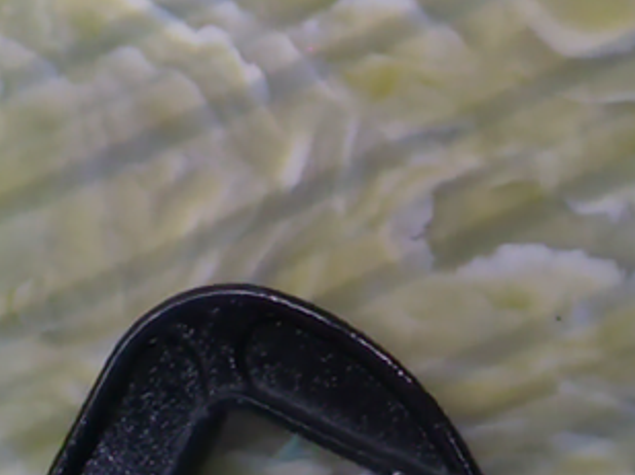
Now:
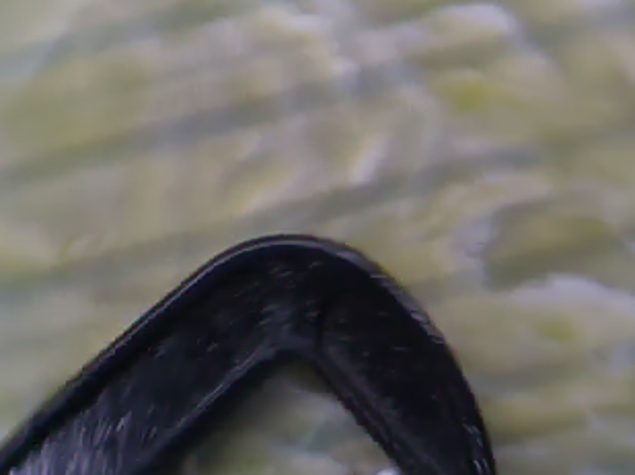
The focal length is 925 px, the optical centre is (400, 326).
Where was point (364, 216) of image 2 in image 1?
[302, 217]
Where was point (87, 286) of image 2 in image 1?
[34, 333]
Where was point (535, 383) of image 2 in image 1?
[496, 357]
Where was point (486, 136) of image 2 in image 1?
[407, 119]
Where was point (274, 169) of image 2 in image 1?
[202, 186]
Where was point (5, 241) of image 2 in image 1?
out of view
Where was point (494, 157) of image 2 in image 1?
[418, 138]
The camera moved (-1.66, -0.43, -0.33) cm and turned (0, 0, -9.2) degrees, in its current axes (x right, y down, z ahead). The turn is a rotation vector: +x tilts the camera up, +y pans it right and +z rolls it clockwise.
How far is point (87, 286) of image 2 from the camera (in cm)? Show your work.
Match in image 1: (34, 333)
Lens distortion: small
Corrected for the turn = (34, 333) rotated by (0, 0, 9.2) degrees = (38, 274)
Parallax in x = 38 - 87 = -49 px
Pixels from centre = 38 - 400 = -362 px
Depth = (focal length · move right - pixels from centre · move ahead) / parallax = (925 · (-1.66) - (-362) · (-0.33)) / (-49) = (-1535.5 - 119.46) / (-49) = -1654.96 / (-49) = 33.8 cm
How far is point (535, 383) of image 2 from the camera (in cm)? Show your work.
Match in image 1: (496, 357)
Lens distortion: small
Corrected for the turn = (496, 357) rotated by (0, 0, 9.2) degrees = (490, 372)
Parallax in x = 490 - 535 = -45 px
Pixels from centre = 490 - 400 = 90 px
Depth = (focal length · move right - pixels from centre · move ahead) / parallax = (925 · (-1.66) - 90 · (-0.33)) / (-45) = (-1535.5 - (-29.7)) / (-45) = -1505.8 / (-45) = 33.5 cm
